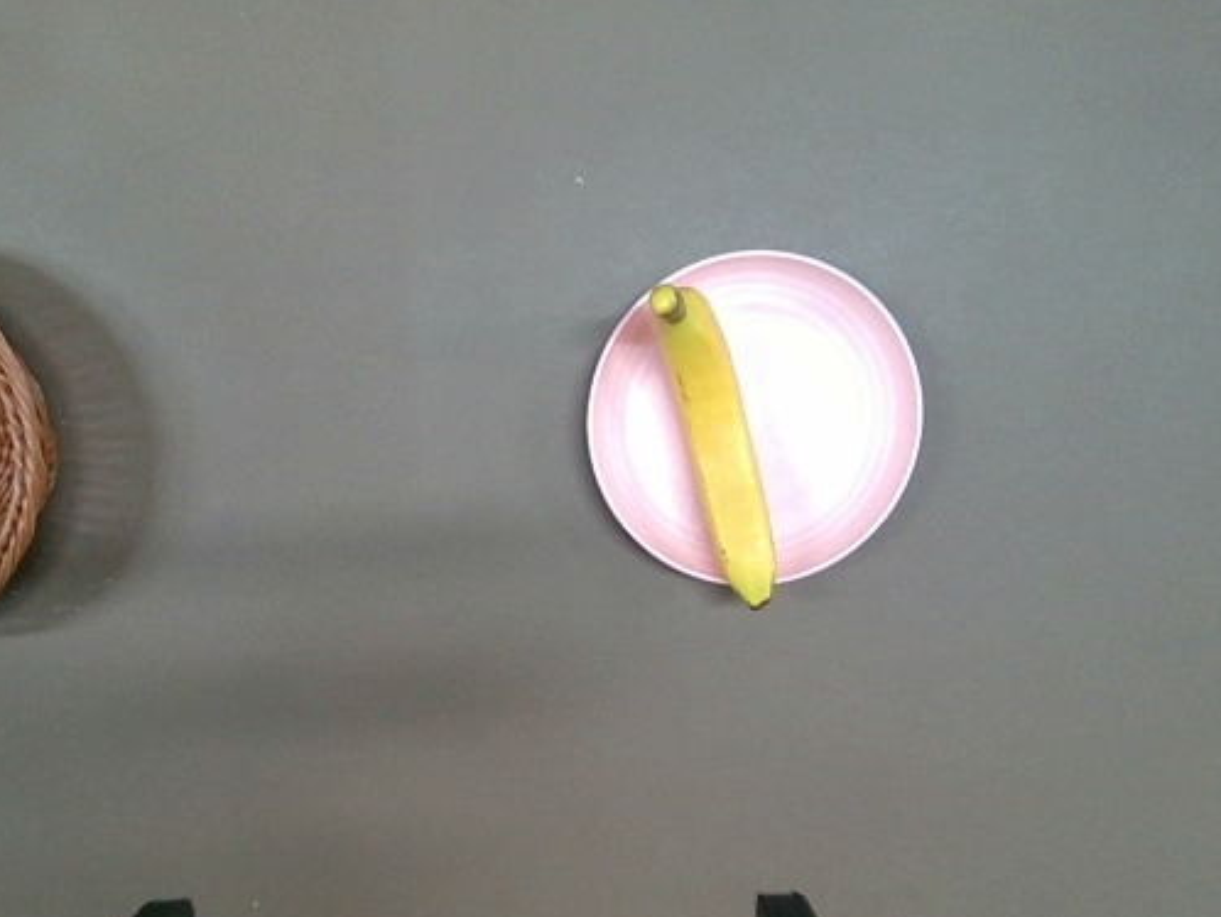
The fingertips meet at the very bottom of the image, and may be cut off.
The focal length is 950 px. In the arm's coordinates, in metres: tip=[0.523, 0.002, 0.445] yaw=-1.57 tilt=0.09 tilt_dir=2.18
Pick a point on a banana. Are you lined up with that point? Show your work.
Banana: at (690, 329)
Spot straight below the gripper: (571, 540)
Error right in the picture ≈ 0.067 m
Error up in the picture ≈ 0.124 m
Picture right, in the arm's axes = (cos(yaw), sin(yaw)) = (cos(-1.57), sin(-1.57)) = (0.001, -1.000)
Picture up, in the arm's axes = (-sin(yaw), cos(yaw)) = (1.000, 0.001)
Move = error right × picture right + error up × picture up = 0.067 × (0.001, -1.000) + 0.124 × (1.000, 0.001) = (0.124, -0.067) m
Target = tip + move = (0.523, 0.002) + (0.124, -0.067) = (0.647, -0.065) m
Distance to move = √(0.124² + (-0.067)²) = 0.141 m
Lined up (within 0.02 m)? 0.141 ≥ 0.02, so no
